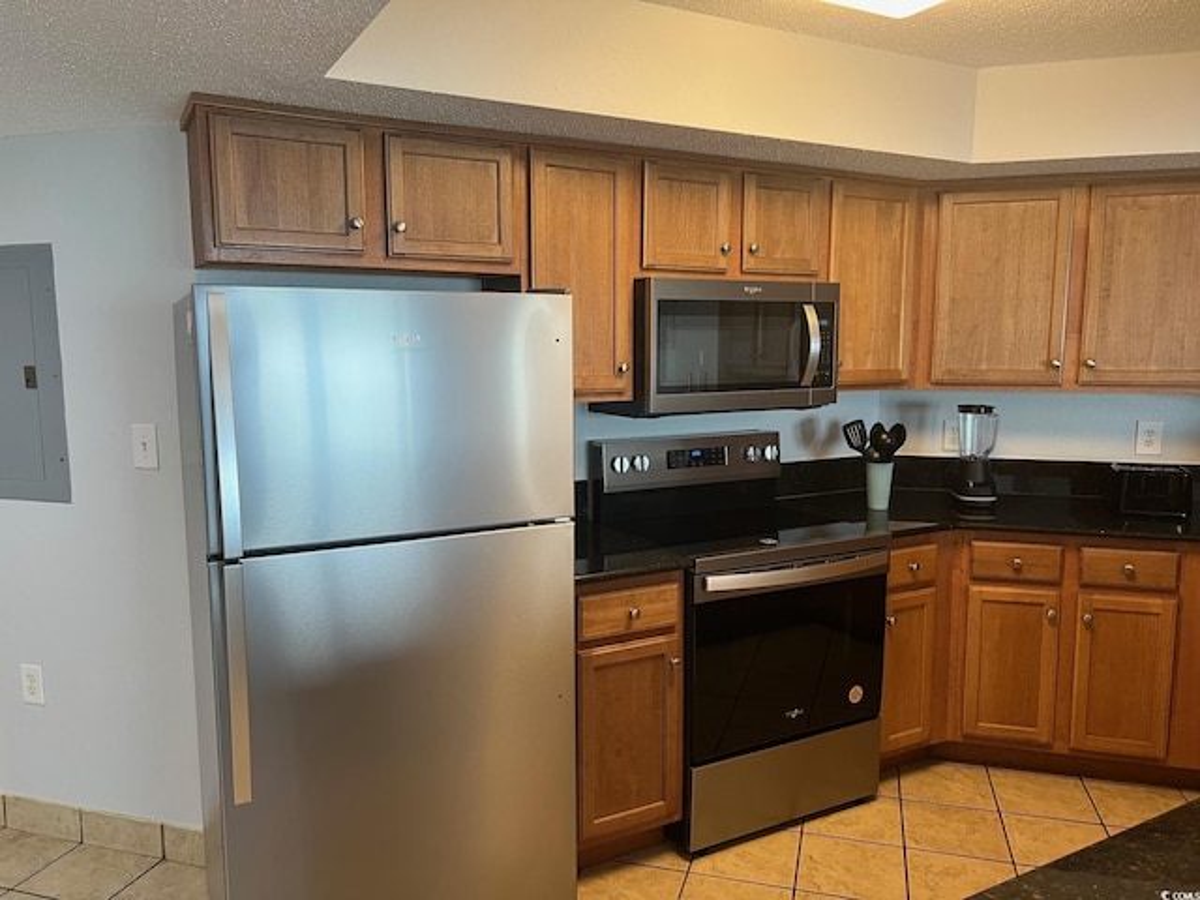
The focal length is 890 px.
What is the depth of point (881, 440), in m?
3.035
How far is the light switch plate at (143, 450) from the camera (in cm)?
248.4
